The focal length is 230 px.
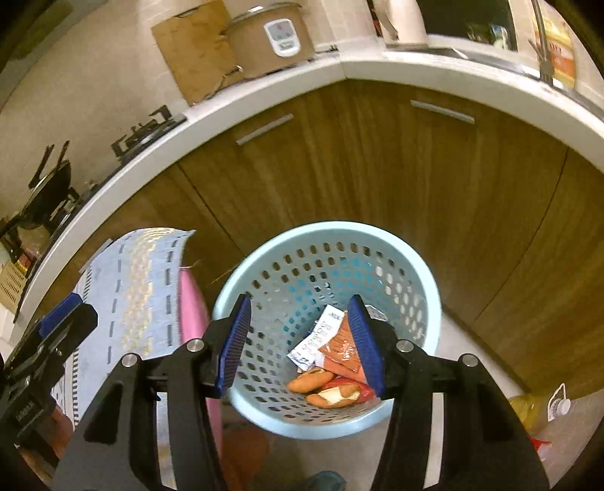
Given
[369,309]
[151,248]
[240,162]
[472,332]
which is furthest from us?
[472,332]

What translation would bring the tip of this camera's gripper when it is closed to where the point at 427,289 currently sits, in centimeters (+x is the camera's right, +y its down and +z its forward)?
(12.9, 0.9, 8.2)

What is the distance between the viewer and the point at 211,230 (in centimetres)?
54.3

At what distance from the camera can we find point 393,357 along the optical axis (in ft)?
0.240

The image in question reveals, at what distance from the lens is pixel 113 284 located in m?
0.289

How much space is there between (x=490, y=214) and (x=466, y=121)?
0.624ft

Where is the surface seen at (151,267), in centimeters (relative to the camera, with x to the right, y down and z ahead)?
(-20.6, 3.1, 27.2)

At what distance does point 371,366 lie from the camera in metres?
0.079

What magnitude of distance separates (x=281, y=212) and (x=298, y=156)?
6.20 inches

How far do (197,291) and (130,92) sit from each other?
93.5cm

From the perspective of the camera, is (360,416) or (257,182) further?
(257,182)

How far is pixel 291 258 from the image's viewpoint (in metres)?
0.350

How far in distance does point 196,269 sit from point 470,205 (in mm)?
677

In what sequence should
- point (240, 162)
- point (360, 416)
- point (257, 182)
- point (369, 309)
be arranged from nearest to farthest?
point (360, 416) < point (369, 309) < point (240, 162) < point (257, 182)

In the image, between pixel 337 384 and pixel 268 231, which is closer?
pixel 337 384

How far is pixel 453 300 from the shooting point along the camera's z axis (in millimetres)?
629

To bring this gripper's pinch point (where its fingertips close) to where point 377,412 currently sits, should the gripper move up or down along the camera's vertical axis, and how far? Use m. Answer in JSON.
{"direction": "down", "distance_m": 0.103}

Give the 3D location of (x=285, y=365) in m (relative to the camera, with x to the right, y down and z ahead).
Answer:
(-0.027, 0.215, 0.377)

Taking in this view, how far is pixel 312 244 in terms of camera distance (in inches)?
13.34

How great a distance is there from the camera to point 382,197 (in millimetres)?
698

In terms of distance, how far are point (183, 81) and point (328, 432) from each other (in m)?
1.079

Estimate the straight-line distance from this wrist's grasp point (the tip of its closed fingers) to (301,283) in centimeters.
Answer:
25.6

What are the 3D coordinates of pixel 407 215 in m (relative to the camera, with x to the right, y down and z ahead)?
(0.312, -0.090, 0.632)

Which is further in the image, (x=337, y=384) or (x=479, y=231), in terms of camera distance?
(x=479, y=231)

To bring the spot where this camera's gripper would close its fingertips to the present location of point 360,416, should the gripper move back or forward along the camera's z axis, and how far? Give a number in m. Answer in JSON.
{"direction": "forward", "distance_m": 0.025}

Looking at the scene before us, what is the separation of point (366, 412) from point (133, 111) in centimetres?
112.0

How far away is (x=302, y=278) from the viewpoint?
0.379m
